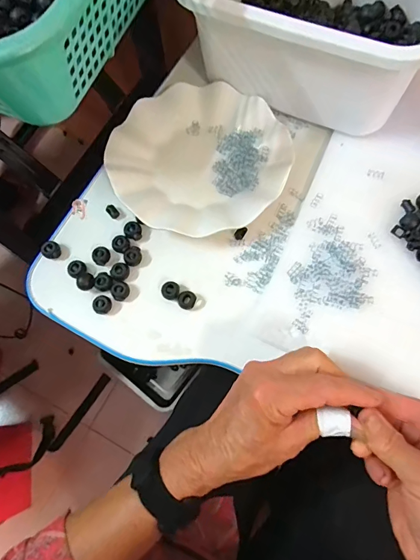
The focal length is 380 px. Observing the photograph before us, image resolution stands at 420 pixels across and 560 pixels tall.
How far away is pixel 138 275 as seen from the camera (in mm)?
387

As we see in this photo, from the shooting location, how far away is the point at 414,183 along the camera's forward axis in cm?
39.0

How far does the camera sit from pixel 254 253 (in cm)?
38.8

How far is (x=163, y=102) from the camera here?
1.409 feet

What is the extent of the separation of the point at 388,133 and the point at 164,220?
25.8cm

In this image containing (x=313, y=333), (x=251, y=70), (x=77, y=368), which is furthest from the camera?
(x=77, y=368)

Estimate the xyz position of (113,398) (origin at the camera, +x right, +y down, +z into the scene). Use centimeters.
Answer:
(-24.5, 30.0, 97.6)

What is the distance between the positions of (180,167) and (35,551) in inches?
14.31

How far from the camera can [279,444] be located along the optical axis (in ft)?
0.91

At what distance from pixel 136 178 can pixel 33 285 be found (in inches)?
5.91

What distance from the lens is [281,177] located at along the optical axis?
1.266 feet

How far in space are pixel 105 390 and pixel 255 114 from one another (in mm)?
794

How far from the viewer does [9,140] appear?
504mm

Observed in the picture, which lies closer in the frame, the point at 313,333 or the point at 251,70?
the point at 313,333

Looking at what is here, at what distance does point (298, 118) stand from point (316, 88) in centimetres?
4.9

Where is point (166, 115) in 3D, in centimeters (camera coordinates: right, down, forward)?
(-4.8, -18.3, 42.7)

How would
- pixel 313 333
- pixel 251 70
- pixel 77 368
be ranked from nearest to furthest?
pixel 313 333
pixel 251 70
pixel 77 368

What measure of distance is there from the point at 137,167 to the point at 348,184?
0.725 feet

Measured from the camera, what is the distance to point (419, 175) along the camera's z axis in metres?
0.39

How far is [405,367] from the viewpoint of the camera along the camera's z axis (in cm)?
34.5

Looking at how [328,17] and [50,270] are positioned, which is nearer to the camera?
[50,270]

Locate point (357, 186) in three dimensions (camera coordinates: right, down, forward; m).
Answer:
(0.152, -0.096, 0.396)
